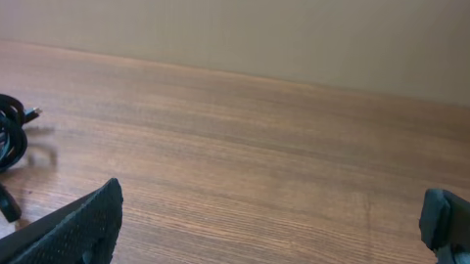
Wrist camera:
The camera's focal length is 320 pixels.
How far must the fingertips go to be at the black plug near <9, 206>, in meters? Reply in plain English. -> My estimate: 0.314 m.
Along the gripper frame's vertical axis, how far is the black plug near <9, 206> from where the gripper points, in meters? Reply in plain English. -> You'd move 0.145 m down.
